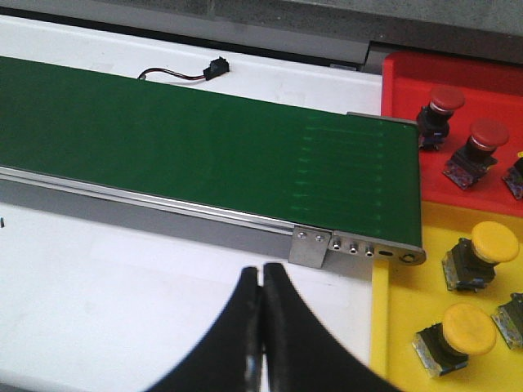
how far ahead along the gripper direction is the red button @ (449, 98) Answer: 353 mm.
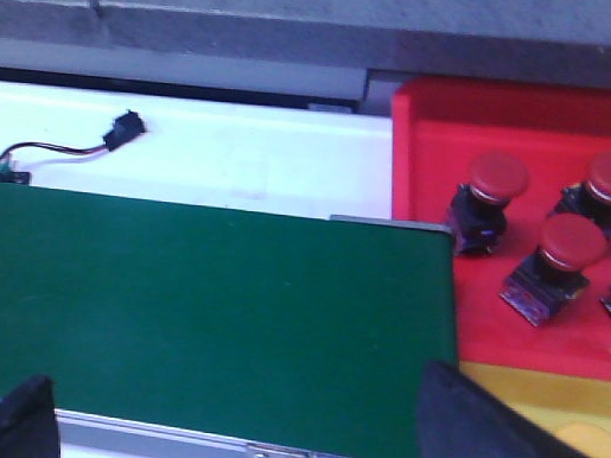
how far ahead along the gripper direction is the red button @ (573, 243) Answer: 235 mm.
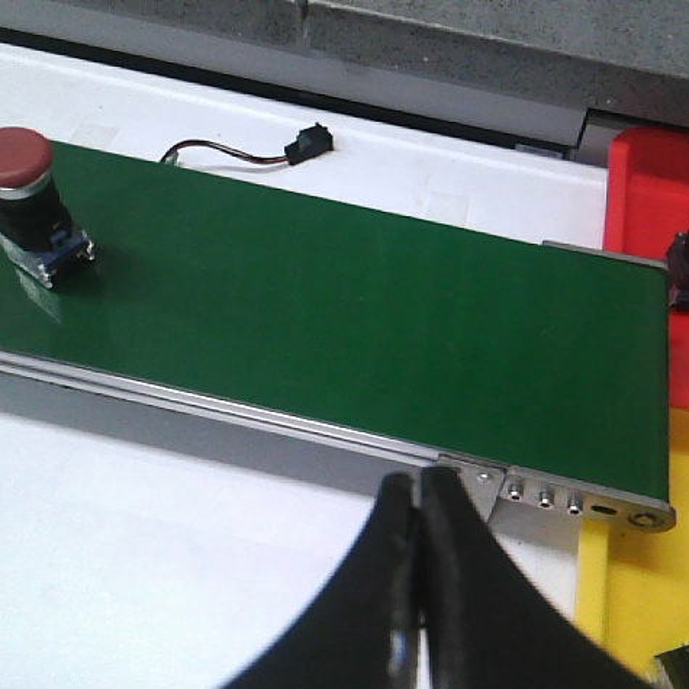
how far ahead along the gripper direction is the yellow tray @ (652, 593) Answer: 207 mm.
